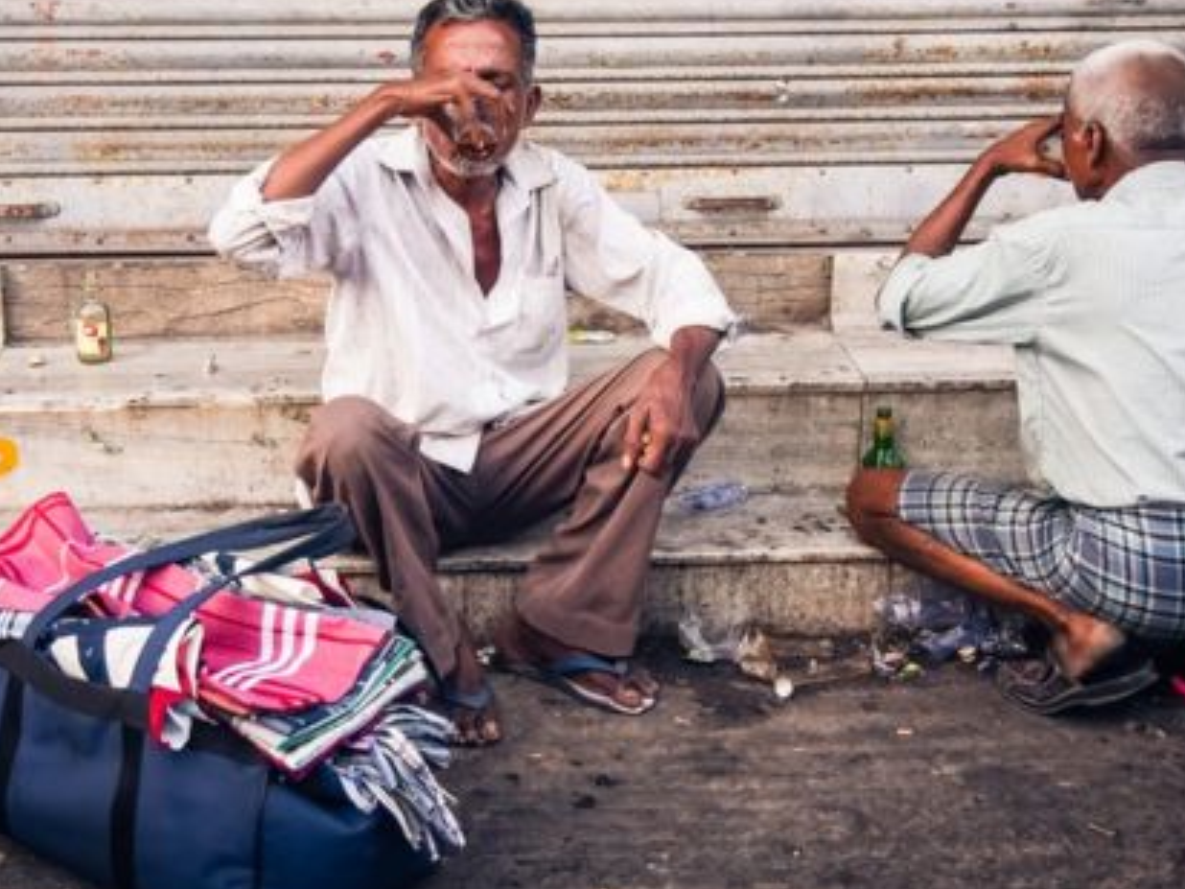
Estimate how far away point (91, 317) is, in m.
4.996
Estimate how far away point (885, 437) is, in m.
4.680
